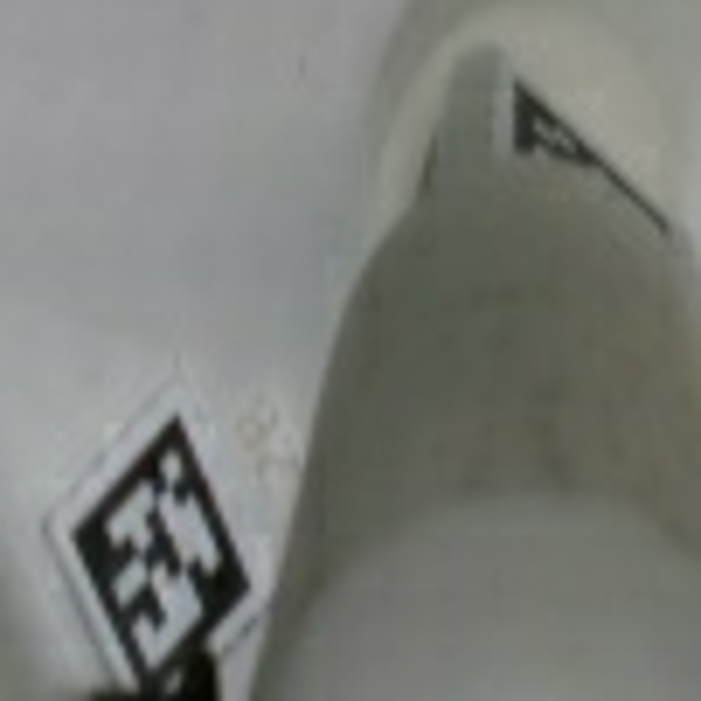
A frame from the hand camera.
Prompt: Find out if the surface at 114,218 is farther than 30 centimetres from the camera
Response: no

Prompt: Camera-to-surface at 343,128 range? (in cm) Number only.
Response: 16.9

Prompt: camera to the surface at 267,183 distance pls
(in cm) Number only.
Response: 17.0

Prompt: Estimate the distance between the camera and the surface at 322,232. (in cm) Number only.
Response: 17.2

